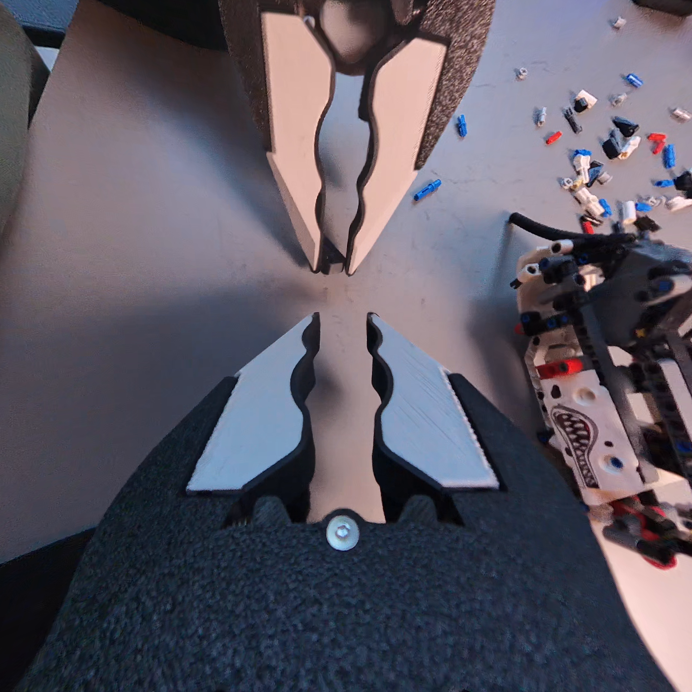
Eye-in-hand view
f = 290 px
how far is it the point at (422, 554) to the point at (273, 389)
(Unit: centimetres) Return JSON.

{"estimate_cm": 6}

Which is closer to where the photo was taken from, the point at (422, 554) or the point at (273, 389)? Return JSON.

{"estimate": "point at (422, 554)"}

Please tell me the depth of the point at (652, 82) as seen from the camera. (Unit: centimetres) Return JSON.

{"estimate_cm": 28}

